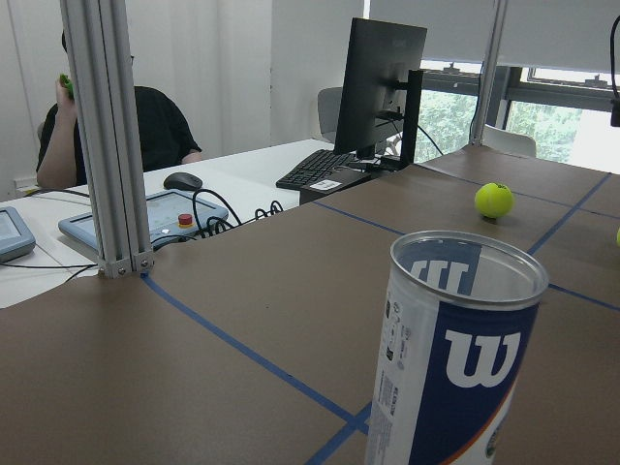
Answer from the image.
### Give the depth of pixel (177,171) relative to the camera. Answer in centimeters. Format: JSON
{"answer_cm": 138.1}

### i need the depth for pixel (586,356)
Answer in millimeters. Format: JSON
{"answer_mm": 496}

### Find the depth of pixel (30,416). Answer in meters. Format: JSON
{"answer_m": 0.389}

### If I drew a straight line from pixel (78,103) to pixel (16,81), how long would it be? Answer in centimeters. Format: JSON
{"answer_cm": 194.2}

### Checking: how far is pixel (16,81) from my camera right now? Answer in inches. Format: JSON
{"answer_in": 80.1}

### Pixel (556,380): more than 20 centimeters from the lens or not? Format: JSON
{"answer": true}

